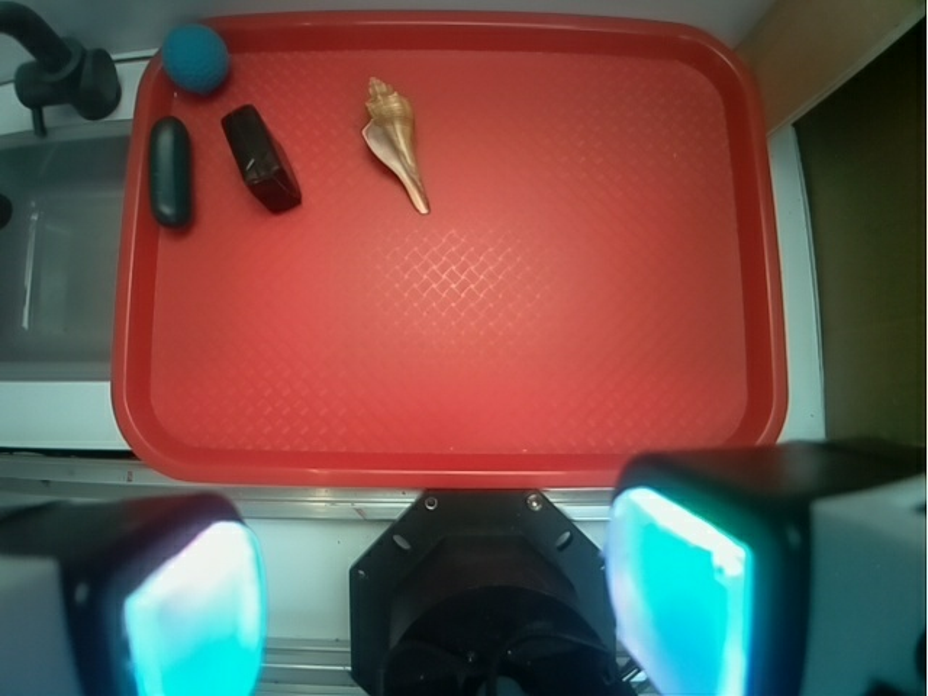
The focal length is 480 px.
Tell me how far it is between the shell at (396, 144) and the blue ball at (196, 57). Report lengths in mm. approximately 134 millimeters
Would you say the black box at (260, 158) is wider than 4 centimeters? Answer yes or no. no
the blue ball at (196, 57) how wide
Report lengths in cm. approximately 4 centimeters
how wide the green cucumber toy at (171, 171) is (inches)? approximately 1 inch
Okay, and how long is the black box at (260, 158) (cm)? approximately 6 centimeters
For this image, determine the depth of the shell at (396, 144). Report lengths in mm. approximately 283 millimeters
